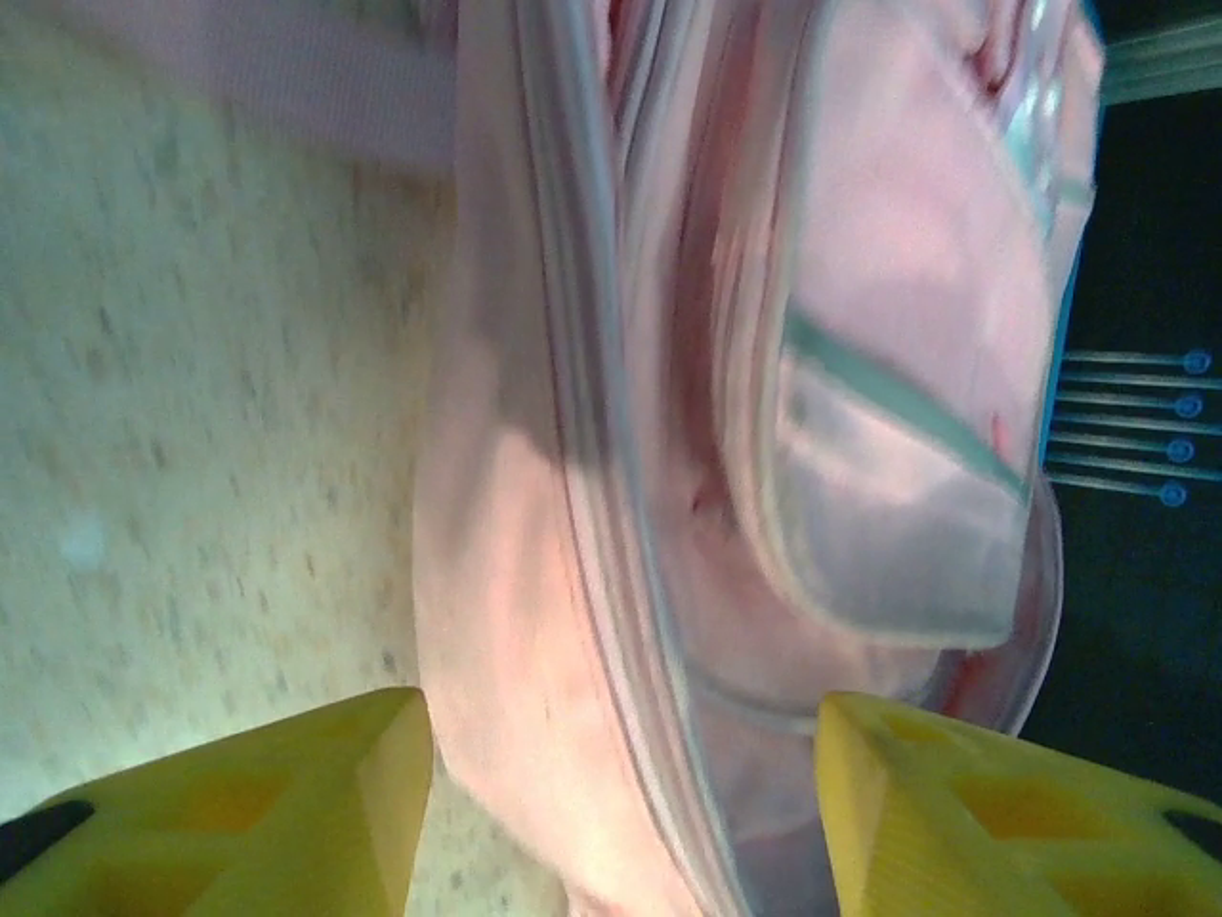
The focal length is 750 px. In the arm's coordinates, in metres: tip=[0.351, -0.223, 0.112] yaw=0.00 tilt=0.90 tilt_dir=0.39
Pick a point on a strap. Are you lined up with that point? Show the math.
Strap: at (337, 81)
Spot straight below the gripper: (272, 568)
Gap right in the image ≈ 0.021 m
Gap up in the image ≈ 0.102 m
Image right, in the arm's axes = (cos(yaw), sin(yaw)) = (cos(0.00), sin(0.00)) = (1.000, 0.000)
Image up, in the arm's axes = (-sin(yaw), cos(yaw)) = (0.000, 1.000)
Move = gap right × image right + gap up × image up = 0.021 × (1.000, 0.000) + 0.102 × (0.000, 1.000) = (0.021, 0.102) m
Target = tip + move = (0.351, -0.223) + (0.021, 0.102) = (0.372, -0.121) m
Length of the move = √(0.021² + 0.102²) = 0.104 m
Lined up (within 0.02 m)? 0.104 ≥ 0.02, so no
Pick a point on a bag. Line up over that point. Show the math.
Bag: at (732, 486)
Spot straight below the gripper: (272, 568)
Gap right in the image ≈ 0.061 m
Gap up in the image ≈ 0.019 m
Image right, in the arm's axes = (cos(yaw), sin(yaw)) = (cos(0.00), sin(0.00)) = (1.000, 0.000)
Image up, in the arm's axes = (-sin(yaw), cos(yaw)) = (0.000, 1.000)
Move = gap right × image right + gap up × image up = 0.061 × (1.000, 0.000) + 0.019 × (0.000, 1.000) = (0.061, 0.019) m
Target = tip + move = (0.351, -0.223) + (0.061, 0.019) = (0.412, -0.204) m
Length of the move = √(0.061² + 0.019²) = 0.064 m
Lined up before moving (within 0.02 m)? 0.064 ≥ 0.02, so no
